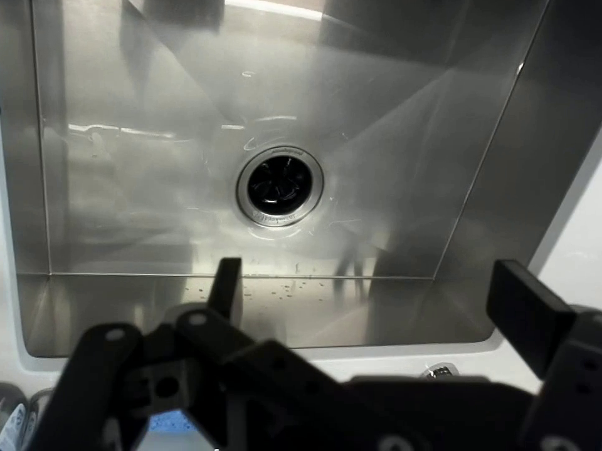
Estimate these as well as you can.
- does pixel (589, 254) sit further than 0.4 m away from the lens
Yes or no?
- yes
- Are the camera and pixel (308, 283) separated by more than 0.9 m? Yes or no?
- no
- Could you figure out which of pixel (227, 292) and pixel (505, 357) is farther away? Reply in plain English.
- Pixel (505, 357), I'd say.
- Check whether the distance from the camera to pixel (505, 426) exceeds 0.062 m. Yes or no?
- yes
- Find the real distance, not the image one, between pixel (308, 283) and pixel (505, 426). Reply in plain English.
- 0.602 m
- Pixel (239, 243) is how far from the camera? Reply in plain English.
- 0.628 m or so.
- how far away is pixel (536, 99) from the camera in this shot
Reply in plain English.
- Close to 0.575 m.
